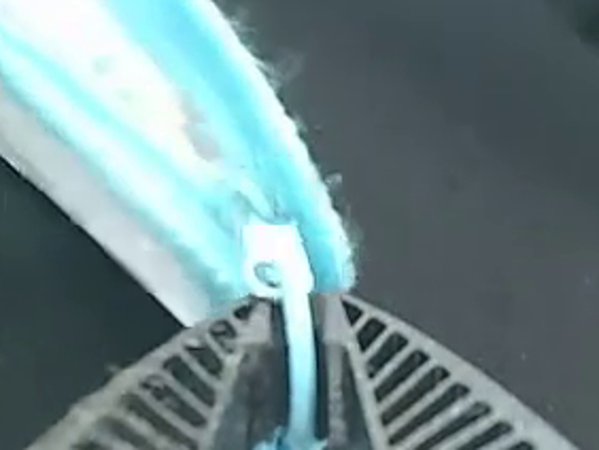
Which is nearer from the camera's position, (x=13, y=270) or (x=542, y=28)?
(x=13, y=270)

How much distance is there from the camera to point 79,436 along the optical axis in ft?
0.346

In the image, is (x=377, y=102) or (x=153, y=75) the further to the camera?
(x=377, y=102)

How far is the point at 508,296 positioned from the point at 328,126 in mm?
100

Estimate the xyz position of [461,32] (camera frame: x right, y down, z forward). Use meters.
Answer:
(0.079, -0.093, 0.458)

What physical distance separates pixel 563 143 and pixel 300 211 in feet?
1.039

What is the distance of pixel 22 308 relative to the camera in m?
0.309

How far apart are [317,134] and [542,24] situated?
165mm

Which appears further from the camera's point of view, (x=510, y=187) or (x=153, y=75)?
(x=510, y=187)

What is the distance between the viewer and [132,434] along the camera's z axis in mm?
106

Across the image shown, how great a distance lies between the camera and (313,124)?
1.290 feet

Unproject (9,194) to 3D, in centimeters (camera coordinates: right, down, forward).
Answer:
(-9.6, -1.1, 32.7)

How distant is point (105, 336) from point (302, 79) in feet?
0.478

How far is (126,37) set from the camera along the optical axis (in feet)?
0.504

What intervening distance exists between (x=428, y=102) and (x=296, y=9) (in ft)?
0.237

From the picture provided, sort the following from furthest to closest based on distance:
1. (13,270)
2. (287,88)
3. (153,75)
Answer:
(287,88)
(13,270)
(153,75)

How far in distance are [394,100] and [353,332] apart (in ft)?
0.980

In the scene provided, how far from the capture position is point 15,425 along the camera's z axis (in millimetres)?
291

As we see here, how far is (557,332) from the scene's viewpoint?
382 mm

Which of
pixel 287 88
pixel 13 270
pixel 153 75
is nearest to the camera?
pixel 153 75

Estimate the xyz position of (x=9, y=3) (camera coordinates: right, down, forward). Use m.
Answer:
(-0.045, -0.035, 0.152)

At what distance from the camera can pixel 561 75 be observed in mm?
468

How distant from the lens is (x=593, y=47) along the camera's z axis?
1.606 feet
